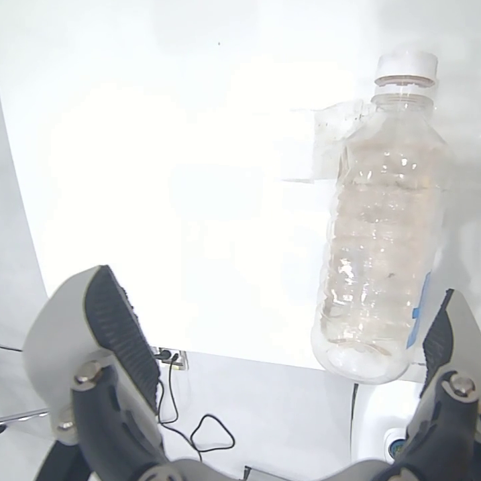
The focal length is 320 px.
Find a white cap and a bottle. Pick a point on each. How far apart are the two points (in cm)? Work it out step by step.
White cap: pixel (402, 70), depth ≈ 14.9 cm
Bottle: pixel (393, 166), depth ≈ 15.4 cm
Difference across the image ≈ 4.5 cm
Depth difference = 15.4 − 14.9 = 0.5 cm
Distance = √(difference across the image² + depth difference²) = √(4.5² + 0.5²) = 4.5 cm
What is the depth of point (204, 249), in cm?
25.9
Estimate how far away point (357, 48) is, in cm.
18.8
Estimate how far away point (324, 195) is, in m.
0.222
